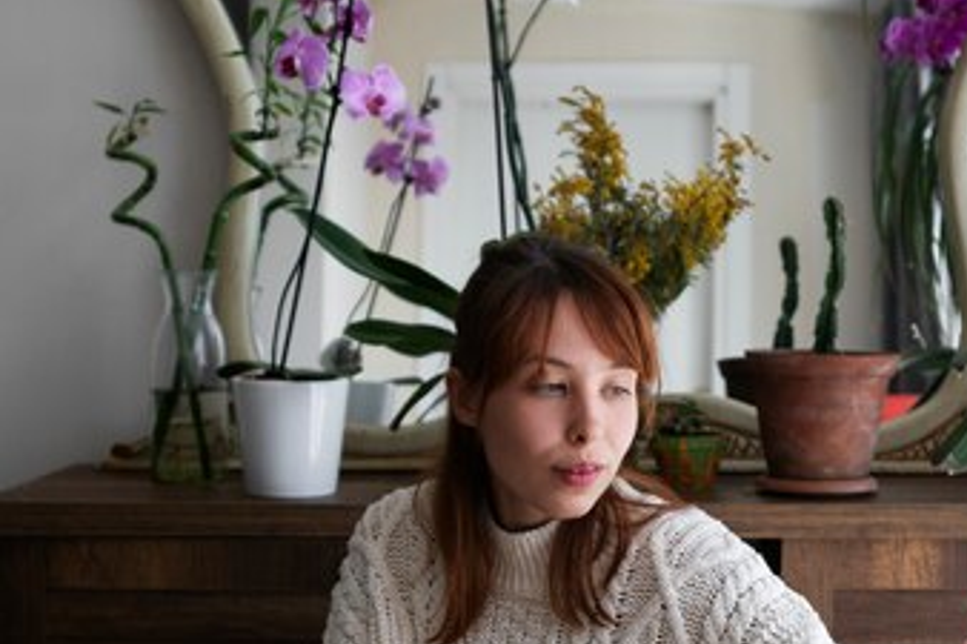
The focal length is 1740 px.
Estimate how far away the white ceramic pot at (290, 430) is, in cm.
225.6
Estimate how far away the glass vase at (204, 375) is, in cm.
243.0
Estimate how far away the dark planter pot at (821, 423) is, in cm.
227.3
